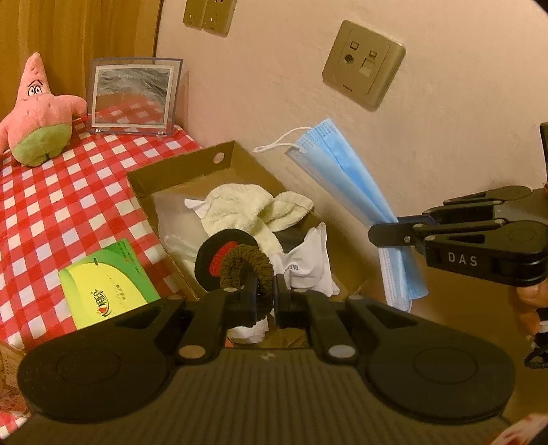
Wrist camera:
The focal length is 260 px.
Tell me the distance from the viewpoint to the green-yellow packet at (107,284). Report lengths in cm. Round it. 21
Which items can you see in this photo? Plush toy, photo frame, cardboard box, cloths, scrunchie, face mask, green-yellow object, power outlet, gripper
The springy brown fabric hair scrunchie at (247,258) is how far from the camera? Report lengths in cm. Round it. 16
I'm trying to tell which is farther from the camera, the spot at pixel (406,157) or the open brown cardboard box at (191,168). open brown cardboard box at (191,168)
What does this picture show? A black gripper holds a light blue face mask beside an open cardboard box containing white cloths and other soft items, with a pink plush toy and a frame nearby.
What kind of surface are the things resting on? They are on a surface covered with a red and white checkered cloth.
